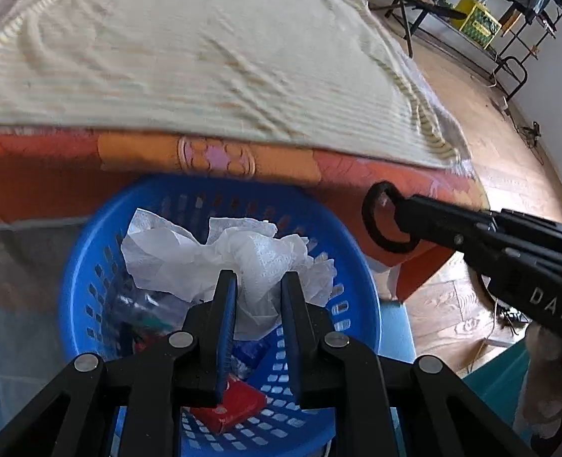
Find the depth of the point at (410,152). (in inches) roughly 11.8 inches
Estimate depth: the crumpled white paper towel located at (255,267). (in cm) roughly 11.7 centimetres
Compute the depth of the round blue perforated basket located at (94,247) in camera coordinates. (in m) roughly 0.197 metres
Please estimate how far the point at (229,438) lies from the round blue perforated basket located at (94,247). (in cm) roughly 19.4 centimetres
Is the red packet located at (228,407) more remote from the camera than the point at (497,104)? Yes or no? no
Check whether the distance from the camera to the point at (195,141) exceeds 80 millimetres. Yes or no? yes
